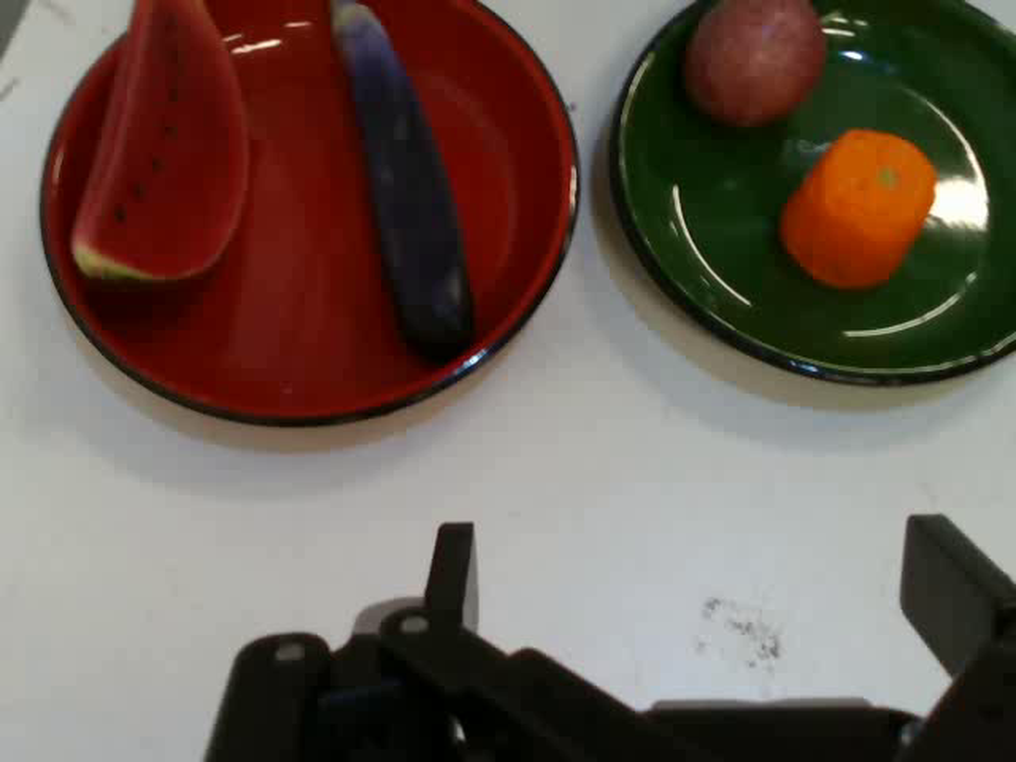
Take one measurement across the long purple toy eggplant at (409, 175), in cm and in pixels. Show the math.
Actual span ≈ 3.5 cm
Edges: (369, 184), (444, 168)
Span in the image = √((444 − 369)² + (184 − 168)²) = 77 px
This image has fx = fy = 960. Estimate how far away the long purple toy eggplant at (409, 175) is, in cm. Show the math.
Distance = focal length × actual span / span in the image = 960 × 3.5 / 77 = 43.6 cm
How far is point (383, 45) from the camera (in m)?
0.459
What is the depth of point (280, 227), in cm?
46.8
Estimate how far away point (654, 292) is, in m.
0.455
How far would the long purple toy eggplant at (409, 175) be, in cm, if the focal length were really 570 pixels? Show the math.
Distance = focal length × actual span / span in the image = 570 × 3.5 / 77 = 25.9 cm
